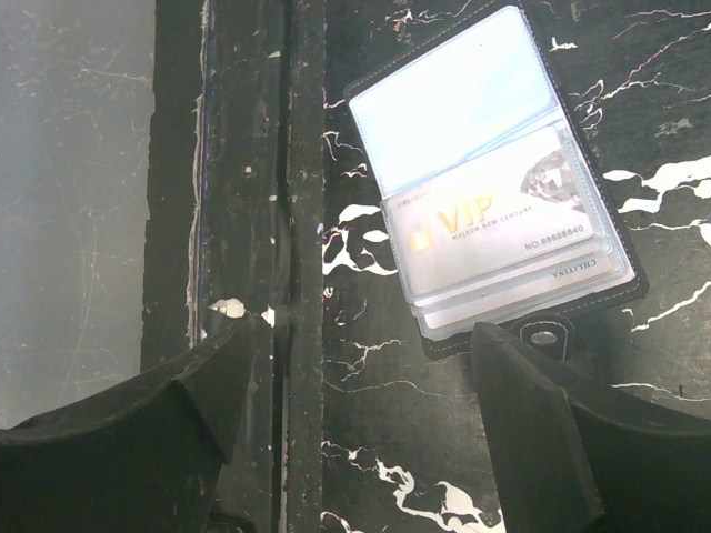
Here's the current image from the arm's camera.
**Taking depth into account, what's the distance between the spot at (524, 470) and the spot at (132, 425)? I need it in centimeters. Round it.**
8 centimeters.

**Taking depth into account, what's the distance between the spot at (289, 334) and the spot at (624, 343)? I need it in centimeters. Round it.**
18 centimeters.

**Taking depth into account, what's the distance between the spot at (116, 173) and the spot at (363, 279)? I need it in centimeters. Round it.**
24 centimeters.

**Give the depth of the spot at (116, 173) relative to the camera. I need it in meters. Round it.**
0.38 meters.

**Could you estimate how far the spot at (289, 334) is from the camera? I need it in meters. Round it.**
0.29 meters.

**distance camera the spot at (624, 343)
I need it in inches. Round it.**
8 inches.

